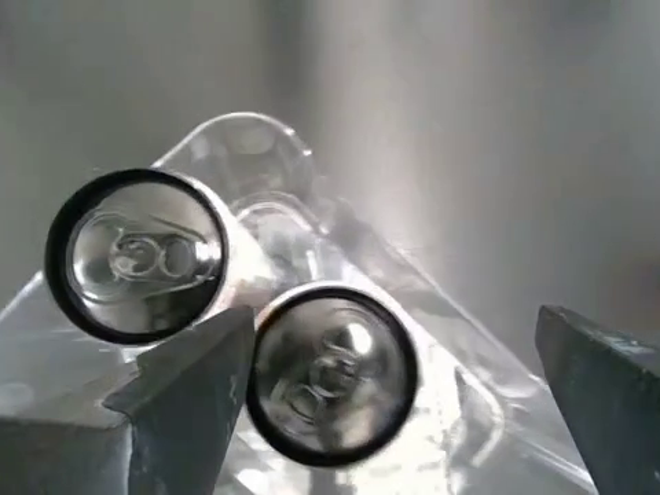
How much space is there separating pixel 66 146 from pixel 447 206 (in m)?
0.259

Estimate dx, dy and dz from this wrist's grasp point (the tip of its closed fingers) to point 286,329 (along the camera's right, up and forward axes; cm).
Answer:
(-2.9, -0.6, 2.7)

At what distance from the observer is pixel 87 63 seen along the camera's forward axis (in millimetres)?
308

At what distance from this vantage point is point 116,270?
13.5 cm

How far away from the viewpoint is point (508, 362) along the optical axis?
11.63 inches

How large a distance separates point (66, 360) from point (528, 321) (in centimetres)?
30.3

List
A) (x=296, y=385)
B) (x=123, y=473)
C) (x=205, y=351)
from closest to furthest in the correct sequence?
(x=123, y=473) → (x=205, y=351) → (x=296, y=385)

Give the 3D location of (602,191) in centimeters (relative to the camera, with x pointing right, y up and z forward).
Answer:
(19.9, 4.1, 31.2)

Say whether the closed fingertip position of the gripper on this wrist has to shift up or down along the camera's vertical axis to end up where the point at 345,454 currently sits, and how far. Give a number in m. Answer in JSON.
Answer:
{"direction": "down", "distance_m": 0.043}

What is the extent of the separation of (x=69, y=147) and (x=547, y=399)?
36.3 cm

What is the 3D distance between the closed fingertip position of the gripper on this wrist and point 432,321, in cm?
19.8

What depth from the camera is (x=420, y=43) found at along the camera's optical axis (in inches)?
12.55

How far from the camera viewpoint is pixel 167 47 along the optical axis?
31.1 cm

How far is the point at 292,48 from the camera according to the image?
314 mm

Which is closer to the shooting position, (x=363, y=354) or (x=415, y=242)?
(x=363, y=354)

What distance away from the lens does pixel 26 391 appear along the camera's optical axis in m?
0.283

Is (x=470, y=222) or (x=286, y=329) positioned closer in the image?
(x=286, y=329)

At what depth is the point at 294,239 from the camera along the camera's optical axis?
29.6 cm

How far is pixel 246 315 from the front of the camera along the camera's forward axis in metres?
0.101

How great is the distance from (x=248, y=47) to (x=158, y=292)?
0.769 ft

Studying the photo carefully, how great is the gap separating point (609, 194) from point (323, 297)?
276mm

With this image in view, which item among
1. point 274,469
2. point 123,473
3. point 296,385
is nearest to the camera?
point 123,473

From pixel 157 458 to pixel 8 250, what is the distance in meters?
0.291

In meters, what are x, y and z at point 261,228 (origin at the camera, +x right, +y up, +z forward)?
(-0.044, 0.012, 0.295)

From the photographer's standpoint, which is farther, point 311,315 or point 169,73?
point 169,73

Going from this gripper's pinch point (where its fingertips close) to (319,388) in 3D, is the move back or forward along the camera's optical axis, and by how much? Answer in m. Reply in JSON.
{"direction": "forward", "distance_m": 0.025}

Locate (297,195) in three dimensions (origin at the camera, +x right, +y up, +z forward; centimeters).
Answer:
(-2.1, 3.5, 30.1)
